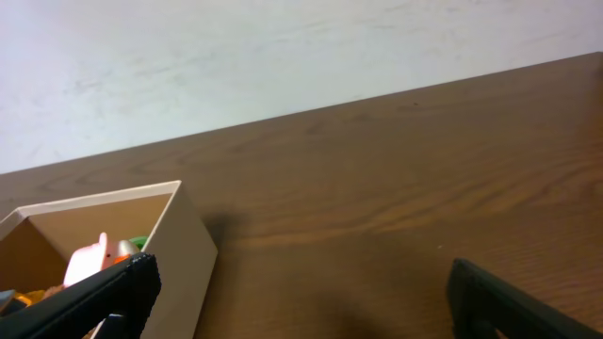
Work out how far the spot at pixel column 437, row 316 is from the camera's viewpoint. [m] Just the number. 0.237
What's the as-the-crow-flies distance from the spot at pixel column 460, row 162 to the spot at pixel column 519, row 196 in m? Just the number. 0.080
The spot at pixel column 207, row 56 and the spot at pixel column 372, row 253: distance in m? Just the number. 0.435
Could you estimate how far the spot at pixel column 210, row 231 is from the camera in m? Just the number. 0.376
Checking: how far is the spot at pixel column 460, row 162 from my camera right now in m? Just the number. 0.386
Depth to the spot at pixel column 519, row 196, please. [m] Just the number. 0.320
